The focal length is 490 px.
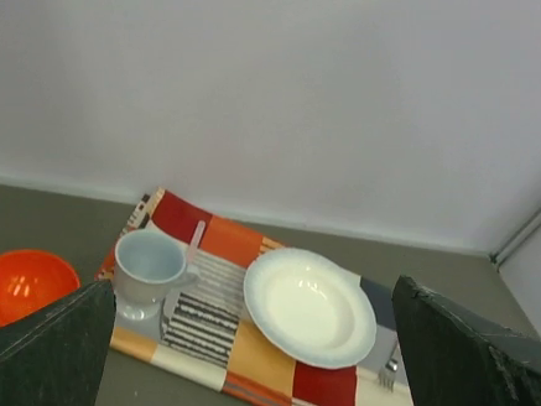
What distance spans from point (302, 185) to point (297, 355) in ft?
1.100

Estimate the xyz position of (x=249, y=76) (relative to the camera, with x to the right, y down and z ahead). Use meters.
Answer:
(-0.031, -0.184, 0.712)

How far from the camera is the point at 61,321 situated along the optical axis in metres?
0.106

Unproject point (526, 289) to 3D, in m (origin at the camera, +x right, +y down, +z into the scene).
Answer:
(0.544, 0.183, 1.036)

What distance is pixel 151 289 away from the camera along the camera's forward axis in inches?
22.22

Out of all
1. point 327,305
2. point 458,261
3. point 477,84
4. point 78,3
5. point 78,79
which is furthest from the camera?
point 458,261

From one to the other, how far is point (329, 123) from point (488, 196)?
0.403 meters

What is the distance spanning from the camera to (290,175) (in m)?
0.846

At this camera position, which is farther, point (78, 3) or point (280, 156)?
point (280, 156)

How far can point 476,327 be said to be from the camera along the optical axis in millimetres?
101

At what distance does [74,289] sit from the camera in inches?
22.00

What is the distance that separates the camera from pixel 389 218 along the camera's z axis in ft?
3.160

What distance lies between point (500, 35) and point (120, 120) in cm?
58.4

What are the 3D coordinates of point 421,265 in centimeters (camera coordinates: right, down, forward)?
(29.5, 12.3, 95.3)

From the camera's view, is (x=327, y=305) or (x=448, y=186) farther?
(x=448, y=186)

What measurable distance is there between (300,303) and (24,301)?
0.380 m

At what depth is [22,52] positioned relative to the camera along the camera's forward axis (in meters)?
0.626

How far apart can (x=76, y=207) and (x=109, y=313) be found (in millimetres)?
633

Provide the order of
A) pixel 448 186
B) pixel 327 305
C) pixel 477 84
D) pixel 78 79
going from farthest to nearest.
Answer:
pixel 448 186
pixel 477 84
pixel 327 305
pixel 78 79

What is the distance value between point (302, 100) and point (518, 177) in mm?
490

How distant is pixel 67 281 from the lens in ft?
1.852

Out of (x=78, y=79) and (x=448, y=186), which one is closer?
(x=78, y=79)

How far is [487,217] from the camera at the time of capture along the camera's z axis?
1023mm
